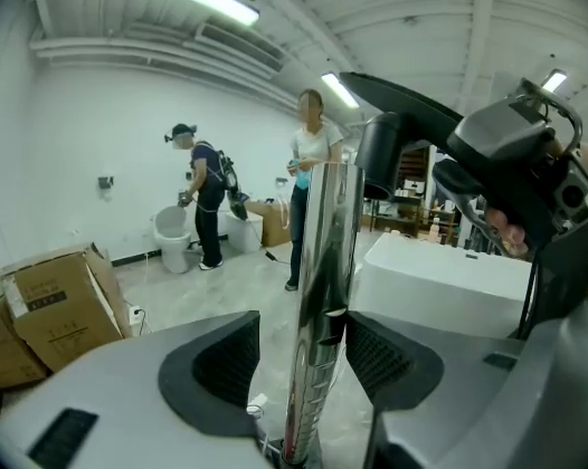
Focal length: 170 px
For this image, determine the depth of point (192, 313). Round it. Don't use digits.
one hundred twelve centimetres

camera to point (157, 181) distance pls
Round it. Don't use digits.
one hundred seventy-five centimetres

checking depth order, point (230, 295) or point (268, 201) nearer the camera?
point (230, 295)

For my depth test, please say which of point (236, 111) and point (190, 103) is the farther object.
point (236, 111)

